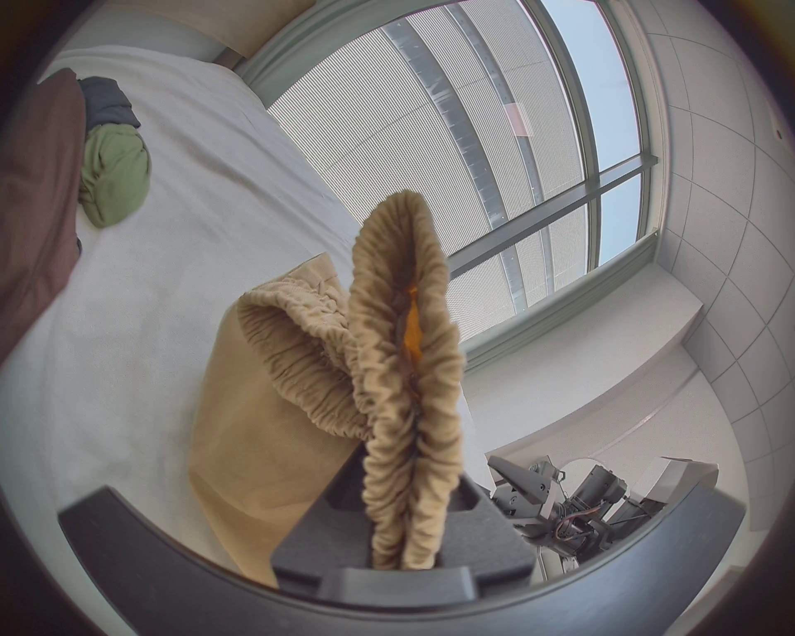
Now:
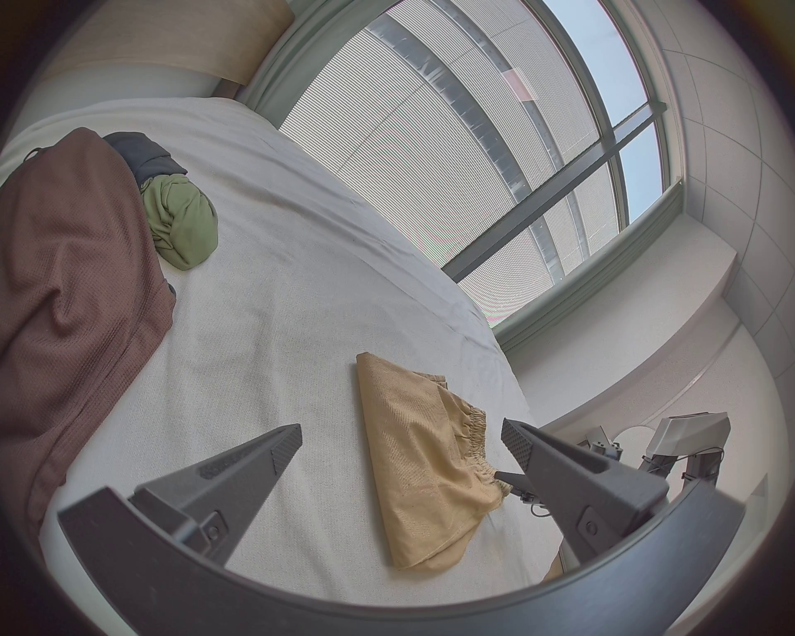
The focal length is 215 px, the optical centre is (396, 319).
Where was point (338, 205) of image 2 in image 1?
[303, 195]
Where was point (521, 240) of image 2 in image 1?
[490, 266]
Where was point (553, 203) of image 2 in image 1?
[527, 235]
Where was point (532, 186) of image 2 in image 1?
[509, 217]
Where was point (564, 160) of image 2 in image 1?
[545, 198]
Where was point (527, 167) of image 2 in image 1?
[509, 199]
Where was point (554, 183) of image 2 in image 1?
[531, 215]
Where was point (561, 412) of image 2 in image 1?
[509, 440]
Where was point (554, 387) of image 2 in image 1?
[504, 415]
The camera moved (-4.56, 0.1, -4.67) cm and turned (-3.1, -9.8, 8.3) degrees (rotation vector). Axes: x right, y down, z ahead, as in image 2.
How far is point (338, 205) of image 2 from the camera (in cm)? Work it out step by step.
In image 1: (303, 195)
Lens distortion: too large to triangulate
Depth by eye ≈ 62.2 cm
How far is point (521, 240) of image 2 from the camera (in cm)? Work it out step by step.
In image 1: (490, 266)
Lens distortion: too large to triangulate
Depth by eye ≈ 132.0 cm
